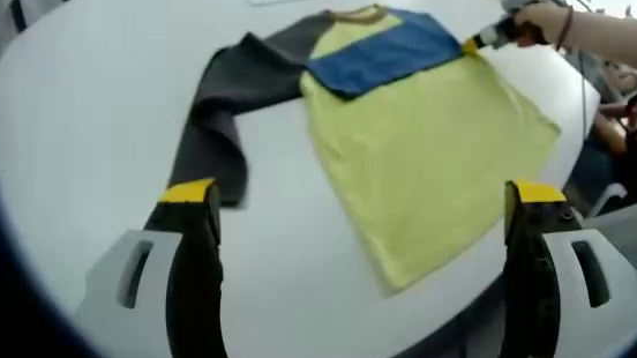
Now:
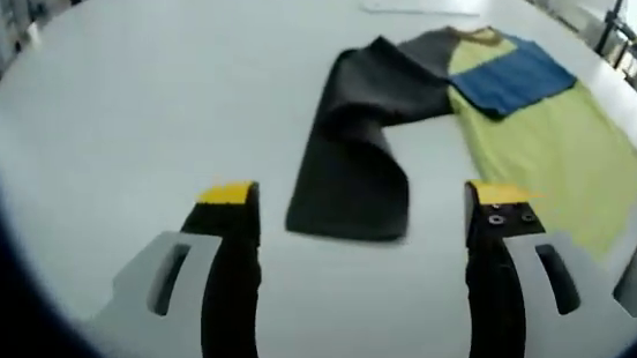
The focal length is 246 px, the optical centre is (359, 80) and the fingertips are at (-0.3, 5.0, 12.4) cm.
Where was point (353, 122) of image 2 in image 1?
[210, 115]
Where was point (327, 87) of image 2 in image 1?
[199, 85]
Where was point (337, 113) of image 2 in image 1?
[195, 109]
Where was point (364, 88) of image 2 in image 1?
[222, 83]
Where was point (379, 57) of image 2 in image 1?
[247, 51]
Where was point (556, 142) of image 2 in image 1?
[417, 117]
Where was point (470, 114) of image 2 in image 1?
[315, 97]
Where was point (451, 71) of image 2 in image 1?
[313, 55]
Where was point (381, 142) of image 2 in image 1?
[228, 129]
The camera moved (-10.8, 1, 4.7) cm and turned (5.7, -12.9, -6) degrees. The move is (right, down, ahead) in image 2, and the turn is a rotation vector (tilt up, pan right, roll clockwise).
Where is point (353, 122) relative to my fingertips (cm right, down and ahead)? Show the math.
In image 1: (210, 115)
Lens distortion: too large to triangulate
Depth by eye ≈ 21.3 cm
Right of the camera = (x - centre x) × depth / focal length = (353 - 359) × 21.3 / 246 = -0.5 cm
Down from the camera = (y - centre y) × depth / focal length = (122 - 80) × 21.3 / 246 = 3.6 cm
Offset = (right, down, depth) - fingertips = (-0.5, 3.6, 21.3) - (-0.3, 5.0, 12.4) = (-0.2, -1.4, 8.9) cm
Between the fingers? no
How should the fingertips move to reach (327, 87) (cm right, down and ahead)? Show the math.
In image 1: (199, 85)
Lens distortion: too large to triangulate
Depth by eye ≈ 25.3 cm
Right of the camera = (x - centre x) × depth / focal length = (327 - 359) × 25.3 / 246 = -3.3 cm
Down from the camera = (y - centre y) × depth / focal length = (87 - 80) × 25.3 / 246 = 0.7 cm
Offset = (right, down, depth) - fingertips = (-3.3, 0.7, 25.3) - (-0.3, 5.0, 12.4) = (-3.0, -4.3, 12.9) cm
Between the fingers? no
